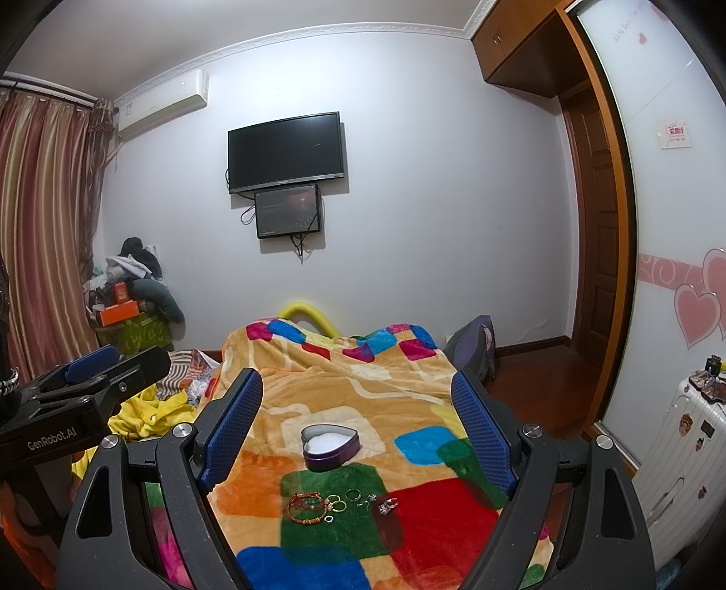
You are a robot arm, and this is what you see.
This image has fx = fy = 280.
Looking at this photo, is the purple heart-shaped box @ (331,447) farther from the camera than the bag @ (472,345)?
no
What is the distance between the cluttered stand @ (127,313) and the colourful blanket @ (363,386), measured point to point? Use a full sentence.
The Euclidean distance from the cluttered stand @ (127,313) to the colourful blanket @ (363,386) measures 1.578 m.
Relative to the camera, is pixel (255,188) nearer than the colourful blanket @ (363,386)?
no
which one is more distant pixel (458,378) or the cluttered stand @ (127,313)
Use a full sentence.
Of the pair pixel (458,378) and the cluttered stand @ (127,313), the one farther out is the cluttered stand @ (127,313).
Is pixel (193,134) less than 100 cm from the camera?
no
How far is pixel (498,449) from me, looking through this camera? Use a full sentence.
The estimated depth of pixel (498,449) from the camera is 0.079 m.
